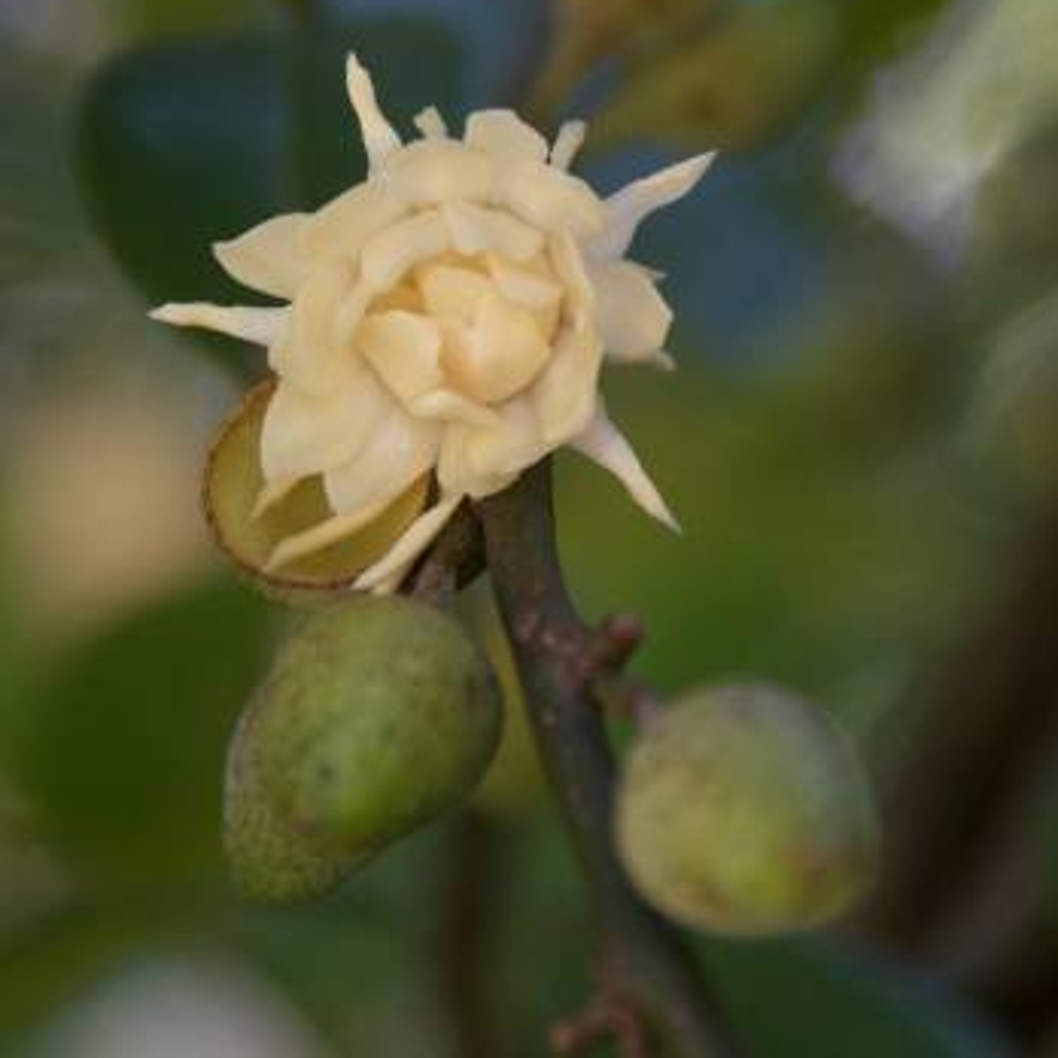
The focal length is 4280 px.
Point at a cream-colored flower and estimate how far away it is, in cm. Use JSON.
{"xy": [445, 320], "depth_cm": 19.9}
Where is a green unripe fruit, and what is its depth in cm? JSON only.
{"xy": [357, 743], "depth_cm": 18.6}
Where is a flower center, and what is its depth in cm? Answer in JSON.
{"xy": [466, 326], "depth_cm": 19.9}
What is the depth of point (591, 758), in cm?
19.4
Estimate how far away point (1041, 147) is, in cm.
36.4
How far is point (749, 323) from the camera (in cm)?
33.8
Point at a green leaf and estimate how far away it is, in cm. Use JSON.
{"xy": [235, 138], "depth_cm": 25.7}
